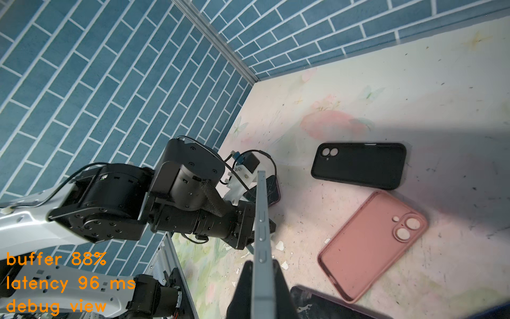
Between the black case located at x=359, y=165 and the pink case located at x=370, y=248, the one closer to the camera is the pink case.
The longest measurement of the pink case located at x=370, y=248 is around 0.153 metres.
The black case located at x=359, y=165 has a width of 0.077 metres.
